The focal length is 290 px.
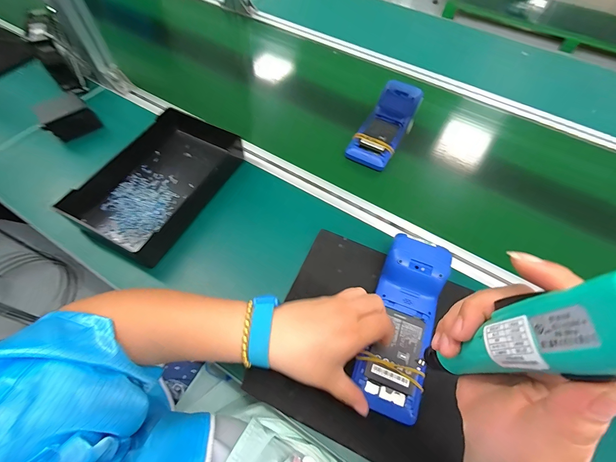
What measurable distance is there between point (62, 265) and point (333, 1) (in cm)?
158.0

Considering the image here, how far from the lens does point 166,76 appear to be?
1275mm

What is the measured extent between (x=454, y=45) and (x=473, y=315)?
71.06 inches

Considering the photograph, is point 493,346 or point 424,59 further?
point 424,59

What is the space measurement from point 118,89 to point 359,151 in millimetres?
548

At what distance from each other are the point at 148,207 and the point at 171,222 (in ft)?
0.27

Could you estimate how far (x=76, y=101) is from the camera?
0.53 metres

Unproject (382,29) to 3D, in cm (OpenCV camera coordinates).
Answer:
(36.7, -99.1, 144.9)

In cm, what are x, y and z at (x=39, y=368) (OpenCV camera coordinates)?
(-22.1, 11.3, 24.2)

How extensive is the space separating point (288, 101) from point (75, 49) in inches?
34.64

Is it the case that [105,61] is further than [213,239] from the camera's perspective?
Yes

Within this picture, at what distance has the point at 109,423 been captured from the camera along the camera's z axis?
0.812 feet

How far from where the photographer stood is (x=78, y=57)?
617 mm

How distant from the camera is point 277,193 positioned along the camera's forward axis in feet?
1.82

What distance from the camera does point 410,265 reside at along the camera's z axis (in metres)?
0.39

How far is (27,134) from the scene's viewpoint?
546mm

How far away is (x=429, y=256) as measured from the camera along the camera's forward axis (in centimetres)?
39.6

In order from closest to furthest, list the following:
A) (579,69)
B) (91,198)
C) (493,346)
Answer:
(493,346), (91,198), (579,69)

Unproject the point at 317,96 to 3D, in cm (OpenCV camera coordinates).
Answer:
(4.7, -66.3, 145.6)

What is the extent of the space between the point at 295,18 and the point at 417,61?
73.5cm

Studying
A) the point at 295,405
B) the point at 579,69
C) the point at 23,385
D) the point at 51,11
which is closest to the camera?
the point at 23,385

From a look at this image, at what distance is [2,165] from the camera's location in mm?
540

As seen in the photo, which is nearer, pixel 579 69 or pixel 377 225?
pixel 377 225
